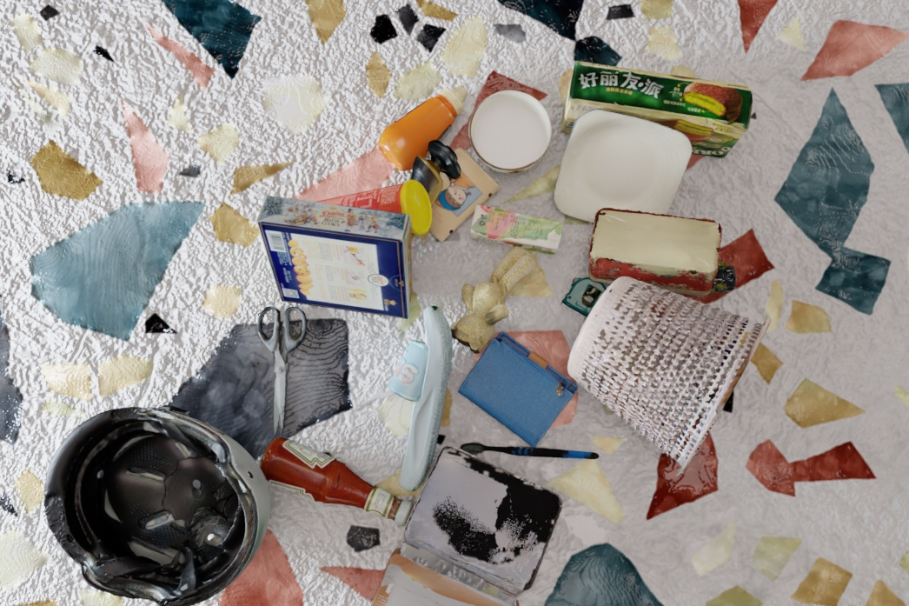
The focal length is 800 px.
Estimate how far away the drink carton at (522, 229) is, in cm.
109.9
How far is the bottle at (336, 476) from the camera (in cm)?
105.8
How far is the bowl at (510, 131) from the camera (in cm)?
111.1
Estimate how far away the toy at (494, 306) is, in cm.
108.2
